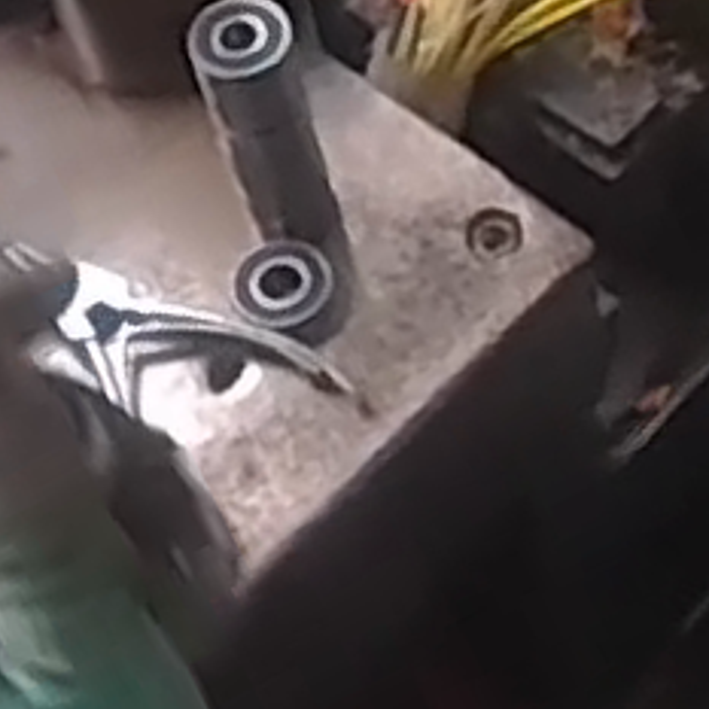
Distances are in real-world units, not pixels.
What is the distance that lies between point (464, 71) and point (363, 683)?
1.119 ft

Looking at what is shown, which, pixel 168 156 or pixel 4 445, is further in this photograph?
pixel 168 156

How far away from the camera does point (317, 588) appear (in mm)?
952

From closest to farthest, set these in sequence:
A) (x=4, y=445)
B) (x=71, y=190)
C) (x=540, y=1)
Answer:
(x=4, y=445), (x=71, y=190), (x=540, y=1)

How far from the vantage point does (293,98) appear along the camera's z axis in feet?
1.998

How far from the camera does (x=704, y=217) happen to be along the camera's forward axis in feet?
2.597

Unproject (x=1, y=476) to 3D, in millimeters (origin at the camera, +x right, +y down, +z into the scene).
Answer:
(-64, 22, 346)

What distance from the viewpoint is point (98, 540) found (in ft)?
1.169

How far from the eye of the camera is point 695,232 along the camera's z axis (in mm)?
793

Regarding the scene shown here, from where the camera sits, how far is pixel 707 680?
0.977 m

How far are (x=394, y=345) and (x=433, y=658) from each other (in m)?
0.369

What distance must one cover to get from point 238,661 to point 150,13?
384mm

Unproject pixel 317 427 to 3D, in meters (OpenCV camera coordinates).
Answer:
(-0.012, 0.024, 0.615)

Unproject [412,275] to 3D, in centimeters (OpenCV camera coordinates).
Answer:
(2.0, -2.7, 64.1)

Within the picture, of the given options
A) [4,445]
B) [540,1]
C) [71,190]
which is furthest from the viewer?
[540,1]

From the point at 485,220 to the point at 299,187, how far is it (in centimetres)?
6.6

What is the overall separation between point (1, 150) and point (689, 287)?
29.5cm

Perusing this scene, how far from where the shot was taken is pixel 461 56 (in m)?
0.765

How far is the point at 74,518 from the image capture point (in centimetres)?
35.4

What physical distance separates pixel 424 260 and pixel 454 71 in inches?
5.65

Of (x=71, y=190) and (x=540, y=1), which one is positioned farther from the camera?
(x=540, y=1)

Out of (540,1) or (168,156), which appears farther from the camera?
(540,1)

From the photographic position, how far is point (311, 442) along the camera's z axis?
61.2 cm
